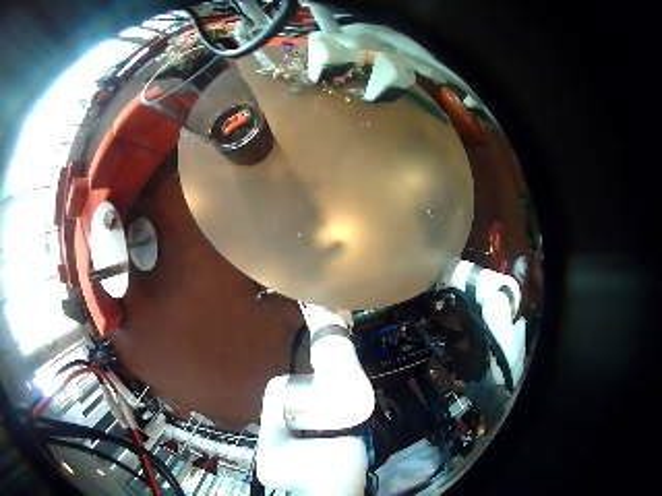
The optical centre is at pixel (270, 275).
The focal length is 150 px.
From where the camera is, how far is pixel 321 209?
0.987ft

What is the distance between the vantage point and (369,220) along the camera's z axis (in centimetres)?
28.3

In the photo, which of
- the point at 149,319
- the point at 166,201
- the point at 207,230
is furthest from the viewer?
the point at 149,319

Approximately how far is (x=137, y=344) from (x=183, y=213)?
8.609 feet

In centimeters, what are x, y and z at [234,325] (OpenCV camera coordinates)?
(-34.6, 51.2, 150.9)

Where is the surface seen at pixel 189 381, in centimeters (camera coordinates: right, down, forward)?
(-128.9, 172.6, 202.2)

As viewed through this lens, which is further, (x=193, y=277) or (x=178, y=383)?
(x=178, y=383)

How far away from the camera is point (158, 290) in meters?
1.629

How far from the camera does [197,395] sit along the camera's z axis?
2124 mm

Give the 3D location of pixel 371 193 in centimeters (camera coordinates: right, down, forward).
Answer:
(21.7, -17.5, 26.6)

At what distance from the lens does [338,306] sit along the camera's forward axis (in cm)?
35.2

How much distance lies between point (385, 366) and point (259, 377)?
1.718 metres

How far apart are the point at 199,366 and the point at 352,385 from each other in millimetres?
2263

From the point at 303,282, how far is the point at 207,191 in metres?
0.323

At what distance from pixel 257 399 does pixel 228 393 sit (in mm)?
440

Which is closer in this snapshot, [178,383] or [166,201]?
[166,201]

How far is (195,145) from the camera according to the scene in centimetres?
31.0

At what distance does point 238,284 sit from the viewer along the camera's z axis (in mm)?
1398

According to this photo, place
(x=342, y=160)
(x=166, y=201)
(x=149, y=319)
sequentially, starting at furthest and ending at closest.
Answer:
1. (x=149, y=319)
2. (x=166, y=201)
3. (x=342, y=160)

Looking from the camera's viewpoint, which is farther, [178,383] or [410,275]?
[178,383]

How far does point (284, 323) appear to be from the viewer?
1.430 m

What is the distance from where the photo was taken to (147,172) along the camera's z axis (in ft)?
3.583

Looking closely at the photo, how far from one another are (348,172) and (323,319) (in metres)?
0.335
